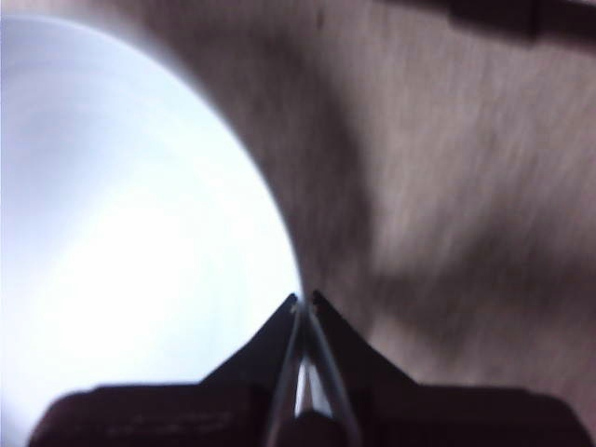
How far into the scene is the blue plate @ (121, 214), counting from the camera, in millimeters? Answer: 174 mm
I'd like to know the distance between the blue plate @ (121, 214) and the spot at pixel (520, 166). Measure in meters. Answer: 0.147 m
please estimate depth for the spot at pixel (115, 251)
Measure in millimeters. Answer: 176 mm
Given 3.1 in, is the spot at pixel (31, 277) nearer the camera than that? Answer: No
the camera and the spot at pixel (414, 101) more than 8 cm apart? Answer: Yes
